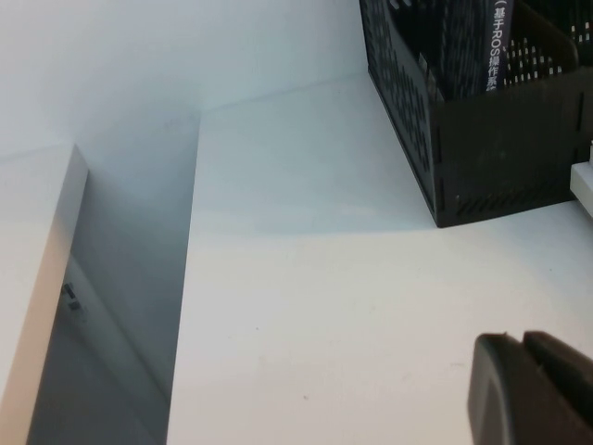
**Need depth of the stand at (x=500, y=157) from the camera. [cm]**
32.4

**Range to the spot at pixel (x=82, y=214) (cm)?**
62.7

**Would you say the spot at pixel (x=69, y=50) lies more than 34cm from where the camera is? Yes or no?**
yes

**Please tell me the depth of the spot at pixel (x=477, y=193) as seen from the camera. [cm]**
34.1

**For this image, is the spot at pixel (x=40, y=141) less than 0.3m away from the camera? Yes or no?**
no

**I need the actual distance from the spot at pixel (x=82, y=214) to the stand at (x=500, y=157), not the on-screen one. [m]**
0.466

